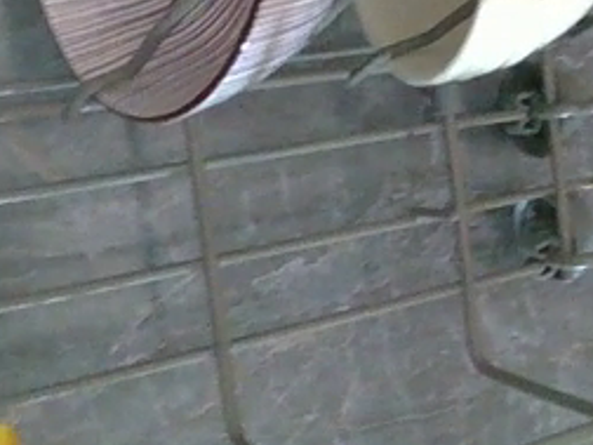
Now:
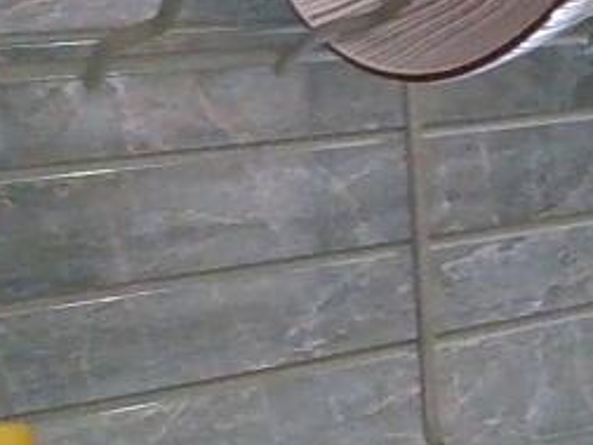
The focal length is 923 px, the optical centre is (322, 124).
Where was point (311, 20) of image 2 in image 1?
[83, 75]
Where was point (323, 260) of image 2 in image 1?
[139, 282]
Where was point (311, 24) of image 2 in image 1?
[82, 79]
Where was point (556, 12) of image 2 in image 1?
[236, 62]
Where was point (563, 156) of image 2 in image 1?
[358, 177]
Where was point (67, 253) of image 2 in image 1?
out of view
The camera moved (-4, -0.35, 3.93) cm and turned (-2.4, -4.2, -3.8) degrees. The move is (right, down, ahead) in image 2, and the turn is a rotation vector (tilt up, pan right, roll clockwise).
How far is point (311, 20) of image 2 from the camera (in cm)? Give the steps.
Match in image 1: (83, 75)
Lens distortion: small
Without the rotation = (83, 75) rotated by (2.4, 4.2, 3.8) degrees = (158, 24)
Shift in x = 158 − 311 = -153 px
Pixels from centre = 158 − 322 = -164 px
Depth = (focal length × move right − pixels from centre × move ahead) / shift = (923 × (-4) − (-164) × 3.93) / (-153) = (-3692 − (-644.52)) / (-153) = -3047.48 / (-153) = 19.9 cm
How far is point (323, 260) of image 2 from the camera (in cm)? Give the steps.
Match in image 1: (139, 282)
Lens distortion: small
Without the rotation = (139, 282) rotated by (2.4, 4.2, 3.8) degrees = (201, 231)
Shift in x = 201 − 323 = -122 px
Pixels from centre = 201 − 322 = -121 px
Depth = (focal length × move right − pixels from centre × move ahead) / shift = (923 × (-4) − (-121) × 3.93) / (-122) = (-3692 − (-475.53)) / (-122) = -3216.47 / (-122) = 26.4 cm
